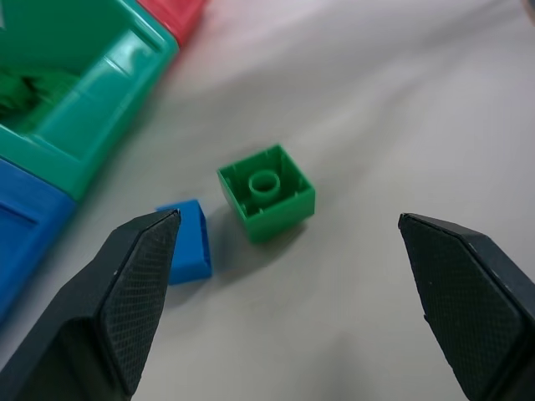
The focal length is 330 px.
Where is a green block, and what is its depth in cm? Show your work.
Location: (267, 193)
Opposite edges: (250, 156), (289, 228)
Apparent span = √((289 − 250)² + (228 − 156)²) = 82 px
Actual span ≈ 4.0 cm
Depth = focal length × actual span / apparent span = 330 × 4.0 / 82 = 16.1 cm
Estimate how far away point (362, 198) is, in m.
0.17
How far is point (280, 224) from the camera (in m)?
0.16
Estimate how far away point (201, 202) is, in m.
0.18
